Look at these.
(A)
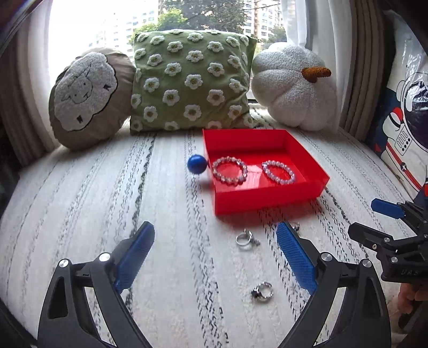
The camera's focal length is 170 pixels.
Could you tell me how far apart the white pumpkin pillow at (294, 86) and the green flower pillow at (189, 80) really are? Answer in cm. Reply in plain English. Around 30.7 centimetres, point to point.
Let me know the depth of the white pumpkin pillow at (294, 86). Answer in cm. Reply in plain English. 39.6 centimetres.
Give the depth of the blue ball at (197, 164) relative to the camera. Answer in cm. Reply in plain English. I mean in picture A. 26.8 centimetres from the camera.
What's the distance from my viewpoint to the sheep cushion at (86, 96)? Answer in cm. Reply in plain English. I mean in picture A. Close to 31.8 centimetres.
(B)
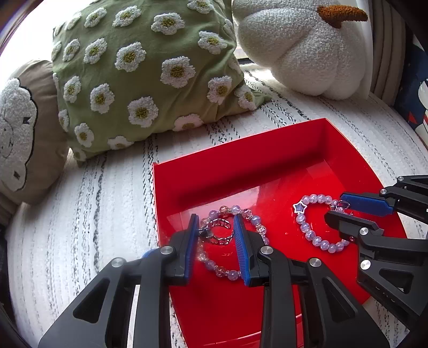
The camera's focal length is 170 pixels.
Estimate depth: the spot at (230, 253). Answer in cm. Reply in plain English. It's about 14.0 centimetres away.
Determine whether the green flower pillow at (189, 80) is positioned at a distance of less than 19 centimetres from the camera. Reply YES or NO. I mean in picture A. NO
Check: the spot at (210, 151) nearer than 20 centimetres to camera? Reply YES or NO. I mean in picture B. YES
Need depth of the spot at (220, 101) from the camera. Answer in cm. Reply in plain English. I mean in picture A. Roughly 40.1 centimetres.
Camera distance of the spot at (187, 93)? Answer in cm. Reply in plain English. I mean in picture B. I'd estimate 20.3 centimetres.
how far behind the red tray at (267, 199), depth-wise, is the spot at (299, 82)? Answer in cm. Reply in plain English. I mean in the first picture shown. Roughly 15.8 centimetres farther from the camera.
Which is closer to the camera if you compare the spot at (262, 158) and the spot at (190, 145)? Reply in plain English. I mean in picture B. The spot at (262, 158) is nearer the lens.
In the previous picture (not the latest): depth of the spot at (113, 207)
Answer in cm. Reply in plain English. Its depth is about 24.6 centimetres.
